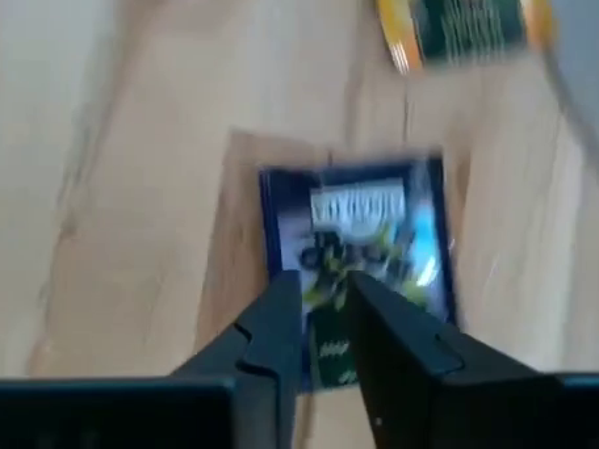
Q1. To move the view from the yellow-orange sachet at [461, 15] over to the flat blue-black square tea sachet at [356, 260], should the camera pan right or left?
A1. Left.

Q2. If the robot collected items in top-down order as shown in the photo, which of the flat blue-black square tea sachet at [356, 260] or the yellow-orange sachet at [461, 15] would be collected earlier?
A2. The yellow-orange sachet.

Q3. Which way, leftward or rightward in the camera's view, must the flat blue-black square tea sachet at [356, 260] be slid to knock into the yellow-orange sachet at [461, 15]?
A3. Rightward.

